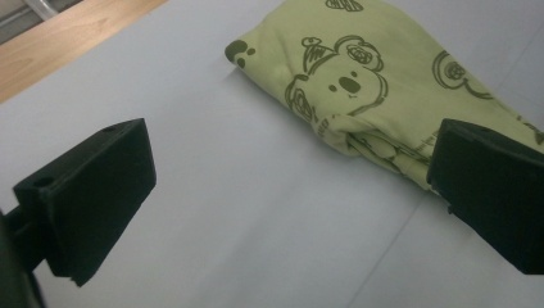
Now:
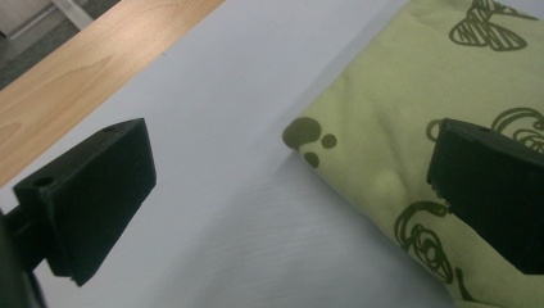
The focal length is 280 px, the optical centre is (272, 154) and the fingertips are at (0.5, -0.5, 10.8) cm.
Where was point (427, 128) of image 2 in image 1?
[302, 40]
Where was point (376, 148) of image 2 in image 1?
[276, 52]
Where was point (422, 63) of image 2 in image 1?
[307, 14]
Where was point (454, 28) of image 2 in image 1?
[328, 0]
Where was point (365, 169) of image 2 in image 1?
[269, 64]
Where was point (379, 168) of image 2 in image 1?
[277, 63]
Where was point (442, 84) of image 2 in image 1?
[315, 23]
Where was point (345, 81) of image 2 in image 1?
[264, 23]
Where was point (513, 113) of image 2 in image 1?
[349, 37]
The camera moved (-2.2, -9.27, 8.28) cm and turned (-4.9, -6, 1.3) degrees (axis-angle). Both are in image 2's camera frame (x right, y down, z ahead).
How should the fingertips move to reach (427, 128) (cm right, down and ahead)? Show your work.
Match in image 1: (302, 40)
Lens distortion: small
Corrected for the turn = (302, 40) rotated by (4.9, 6, -1.3) degrees = (331, 8)
Parallax in y = 8 − 128 = -120 px
Pixels from centre = 8 − 154 = -146 px
Depth = (focal length × move down − pixels from centre × move ahead) / parallax = (280 × (-9.27) − (-146) × 8.28) / (-120) = (-2595.6 − (-1208.88)) / (-120) = -1386.72 / (-120) = 11.6 cm
Right of the camera = (x − centre x) × depth / focal length = (427 − 272) × 11.6 / 280 = 6.4 cm
Down from the camera = (y − centre y) × depth / focal length = (128 − 154) × 11.6 / 280 = -1.1 cm
From the fingertips = (right, down, depth) − fingertips = (6.4, -1.1, 11.6) − (0.5, -0.5, 10.8) = (5.9, -0.6, 0.8) cm
Between the fingers? no
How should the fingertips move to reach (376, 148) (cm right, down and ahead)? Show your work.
Match in image 1: (276, 52)
Lens distortion: small
Corrected for the turn = (276, 52) rotated by (4.9, 6, -1.3) degrees = (303, 23)
Parallax in y = 23 − 148 = -125 px
Pixels from centre = 23 − 154 = -131 px
Depth = (focal length × move down − pixels from centre × move ahead) / parallax = (280 × (-9.27) − (-131) × 8.28) / (-125) = (-2595.6 − (-1084.68)) / (-125) = -1510.92 / (-125) = 12.1 cm
Right of the camera = (x − centre x) × depth / focal length = (376 − 272) × 12.1 / 280 = 4.5 cm
Down from the camera = (y − centre y) × depth / focal length = (148 − 154) × 12.1 / 280 = -0.3 cm
From the fingertips = (right, down, depth) − fingertips = (4.5, -0.3, 12.1) − (0.5, -0.5, 10.8) = (4.0, 0.2, 1.3) cm
Between the fingers? maybe
